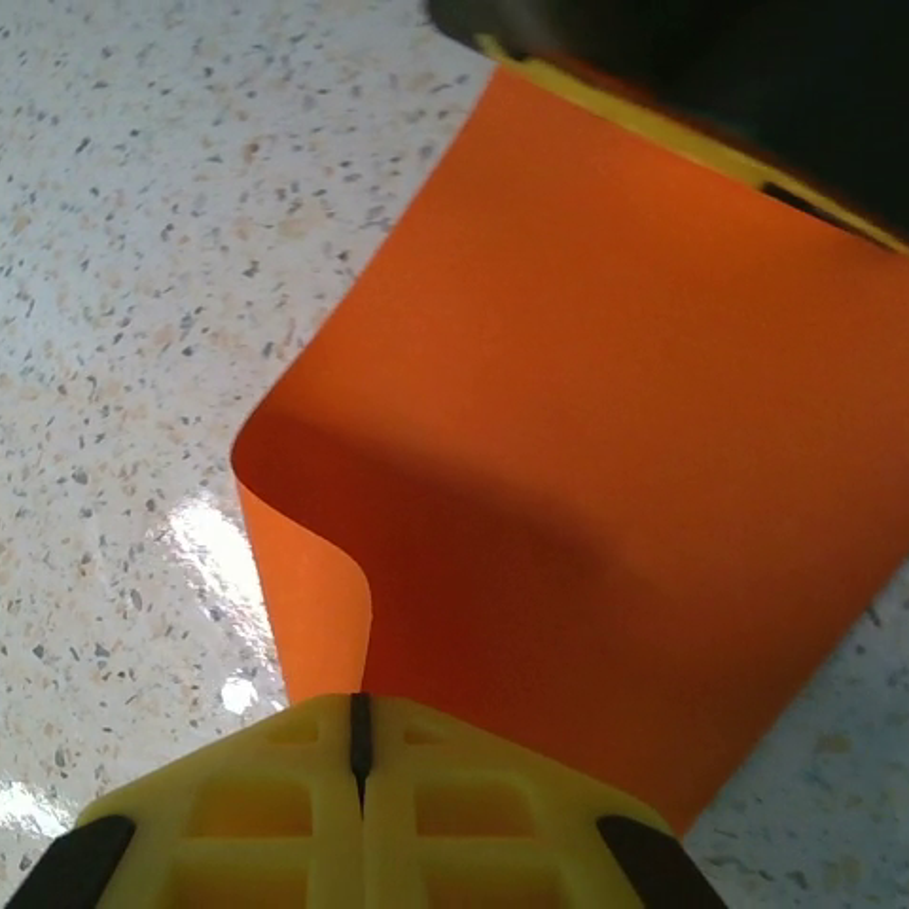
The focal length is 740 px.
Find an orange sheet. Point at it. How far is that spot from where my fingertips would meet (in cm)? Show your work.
Where the fingertips would meet: pixel (364, 737), depth: about 9.3 cm
Orange sheet: pixel (612, 440), depth: about 11.7 cm
Forward = object depth - fingertip depth = 11.7 - 9.3 = 2.4 cm
Right of the fingertips: about 4.0 cm
Down from the fingertips: about -3.8 cm
Total distance = sqrt(forward^2 + right^2 + down^2) = sqrt(2.4^2 + 4.0^2 + (-3.8)^2) = 6.0 cm
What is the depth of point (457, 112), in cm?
13.4
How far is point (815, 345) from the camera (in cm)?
10.5
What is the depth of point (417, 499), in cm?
13.0
